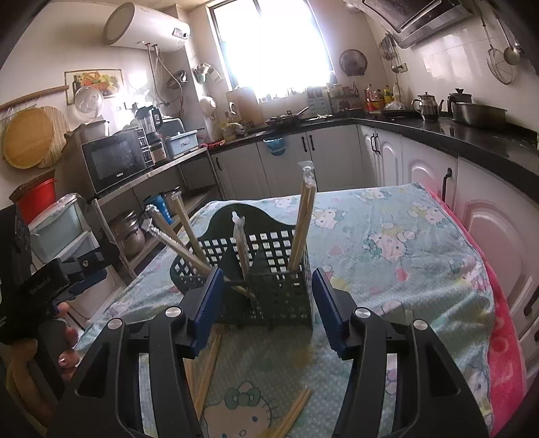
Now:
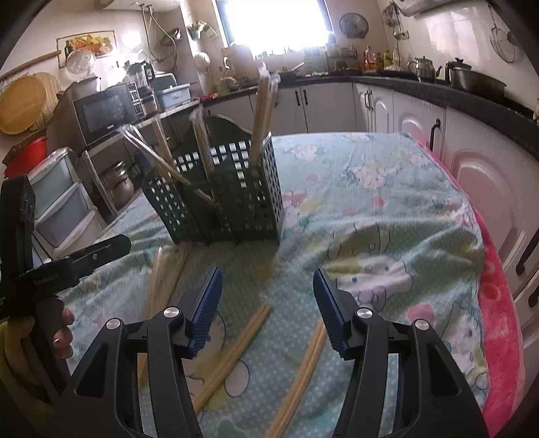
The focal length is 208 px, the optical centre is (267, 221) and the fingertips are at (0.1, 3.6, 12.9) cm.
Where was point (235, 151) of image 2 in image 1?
[266, 241]
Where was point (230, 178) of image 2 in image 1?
[268, 279]
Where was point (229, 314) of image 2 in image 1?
[272, 398]
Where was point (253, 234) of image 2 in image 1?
[287, 321]
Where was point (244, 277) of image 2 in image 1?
[282, 363]
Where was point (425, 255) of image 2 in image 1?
[444, 330]
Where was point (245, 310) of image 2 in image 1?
[287, 394]
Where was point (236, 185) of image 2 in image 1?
[275, 286]
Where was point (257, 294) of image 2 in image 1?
[297, 379]
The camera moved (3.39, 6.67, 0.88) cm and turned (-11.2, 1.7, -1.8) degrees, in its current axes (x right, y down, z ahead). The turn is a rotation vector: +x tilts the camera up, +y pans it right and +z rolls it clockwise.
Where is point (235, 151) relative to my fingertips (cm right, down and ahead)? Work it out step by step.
Same point in image 1: (266, 241)
Lens distortion: too large to triangulate
Depth by eye ≈ 27.0 cm
Right of the camera ≈ -4.4 cm
Down from the camera ≈ -9.6 cm
From the fingertips = (right, down, depth) - fingertips = (-4.4, -9.6, 27.0) - (0.1, 3.6, 12.9) = (-4.5, -13.2, 14.1) cm
Would the fingertips close on that exact spot? no
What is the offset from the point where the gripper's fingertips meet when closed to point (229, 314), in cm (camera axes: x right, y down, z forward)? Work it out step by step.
Same point in image 1: (272, 398)
Lens distortion: too large to triangulate
Depth by eye ≈ 19.5 cm
Right of the camera ≈ -3.9 cm
Down from the camera ≈ 9.5 cm
From the fingertips = (right, down, depth) - fingertips = (-3.9, 9.5, 19.5) - (0.1, 3.6, 12.9) = (-4.0, 5.9, 6.6) cm
Would the fingertips close on that exact spot? no
